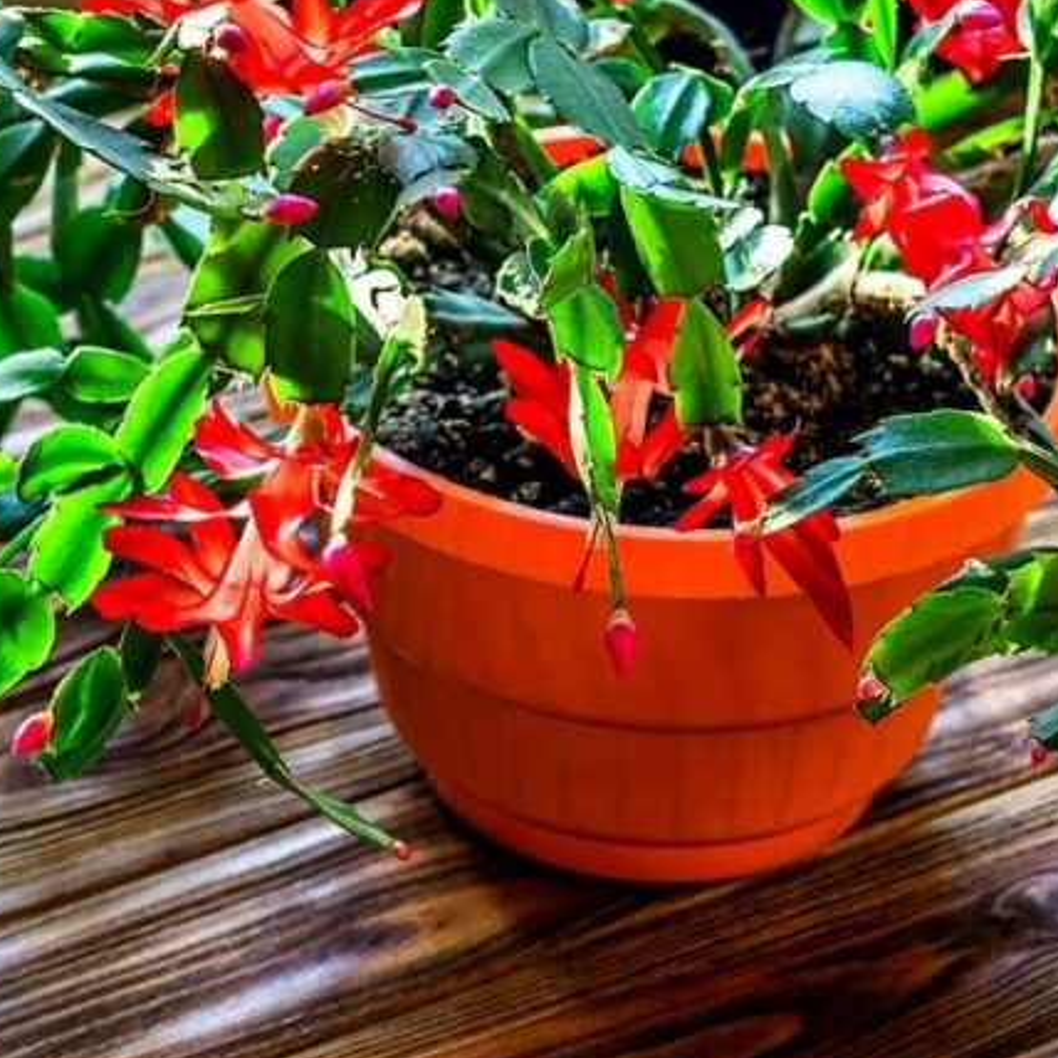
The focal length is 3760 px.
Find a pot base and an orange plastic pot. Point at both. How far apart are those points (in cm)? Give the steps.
Pot base: pixel (643, 854), depth: about 107.3 cm
Orange plastic pot: pixel (693, 688), depth: about 100.5 cm
Difference across the image: about 5.2 cm
Depth difference = 107.3 - 100.5 = 6.8 cm
Total distance = sqrt(difference across the image^2 + depth difference^2) = sqrt(5.2^2 + 6.8^2) = 8.6 cm
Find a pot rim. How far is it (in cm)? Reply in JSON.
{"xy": [715, 537], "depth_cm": 96.0}
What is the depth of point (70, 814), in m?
1.120
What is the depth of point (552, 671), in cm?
100.6
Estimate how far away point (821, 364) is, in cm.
105.1
